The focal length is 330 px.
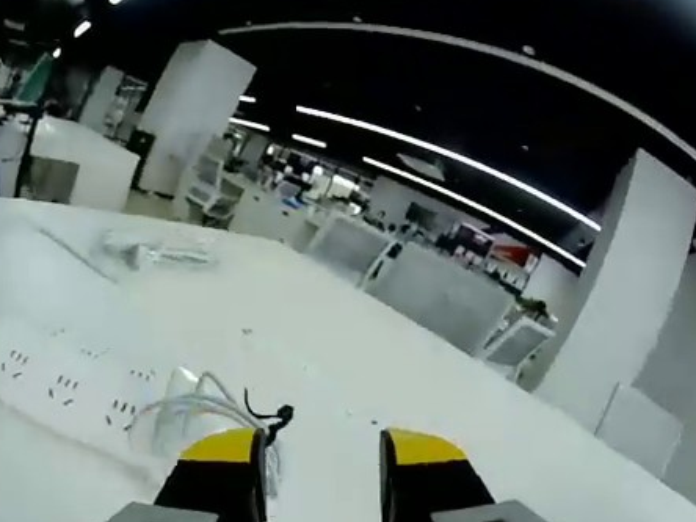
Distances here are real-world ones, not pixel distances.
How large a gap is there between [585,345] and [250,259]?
246.9 cm

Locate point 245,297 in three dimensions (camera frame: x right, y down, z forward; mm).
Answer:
(-171, 59, 531)

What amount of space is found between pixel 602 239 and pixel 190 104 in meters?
4.873

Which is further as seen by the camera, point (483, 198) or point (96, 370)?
point (483, 198)

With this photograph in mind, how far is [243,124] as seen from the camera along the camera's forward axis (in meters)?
5.079

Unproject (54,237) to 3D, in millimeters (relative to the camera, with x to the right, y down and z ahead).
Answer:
(-446, -50, 358)

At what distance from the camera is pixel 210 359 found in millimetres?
320

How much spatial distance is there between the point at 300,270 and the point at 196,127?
13.094 ft

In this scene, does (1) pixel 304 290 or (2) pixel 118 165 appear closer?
(1) pixel 304 290

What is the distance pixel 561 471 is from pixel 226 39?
17.614 feet

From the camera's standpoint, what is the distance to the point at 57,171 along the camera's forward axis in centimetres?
126.8

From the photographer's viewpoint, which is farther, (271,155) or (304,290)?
(271,155)

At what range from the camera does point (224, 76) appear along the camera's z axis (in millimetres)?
3899

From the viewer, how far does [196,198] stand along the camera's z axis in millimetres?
3043

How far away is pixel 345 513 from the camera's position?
0.656 ft

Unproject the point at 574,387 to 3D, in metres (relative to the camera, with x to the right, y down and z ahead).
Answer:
(1.764, 0.916, 1.969)

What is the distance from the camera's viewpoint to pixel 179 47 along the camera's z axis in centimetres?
372.6

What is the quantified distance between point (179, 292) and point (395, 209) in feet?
14.905

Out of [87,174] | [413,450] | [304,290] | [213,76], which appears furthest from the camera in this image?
[213,76]

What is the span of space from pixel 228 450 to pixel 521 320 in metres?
1.583

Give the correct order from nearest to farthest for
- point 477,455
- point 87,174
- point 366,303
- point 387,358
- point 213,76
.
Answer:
point 477,455 < point 387,358 < point 366,303 < point 87,174 < point 213,76

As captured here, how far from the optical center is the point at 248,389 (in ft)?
0.998

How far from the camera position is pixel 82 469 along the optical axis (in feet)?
0.401
